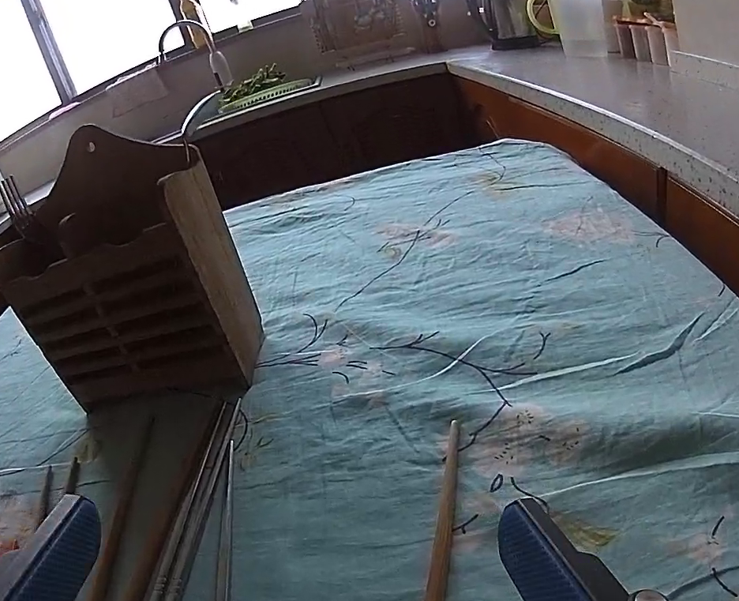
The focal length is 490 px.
- Relative to the fork seen at (x=19, y=212), how far back does the kettle seen at (x=505, y=12) sit? [centimetres]
- 90.3 centimeters
- So is pixel (x=18, y=493) further from the camera than 10 centimeters, would you say?
- yep
- Work out how far pixel (x=658, y=280) is from the camera's viewpoint. [centimetres]
- 29.1 centimeters
- Distance between the kettle seen at (x=505, y=12) and pixel (x=512, y=197) please
[centimetres]
- 107.3 centimeters
- Distance, pixel (x=305, y=271) to the fork seen at (x=19, y=212)? [centimetres]
- 24.1 centimeters
- Camera-wise, pixel (x=603, y=450) or pixel (x=305, y=271), which is closer?
- pixel (x=603, y=450)
- Which of the two, pixel (x=275, y=102) or pixel (x=493, y=306), is further from the camera?
- pixel (x=275, y=102)
- Between pixel (x=493, y=306) and pixel (x=603, y=450), how far is it? [centimetres]
- 13.3 centimeters
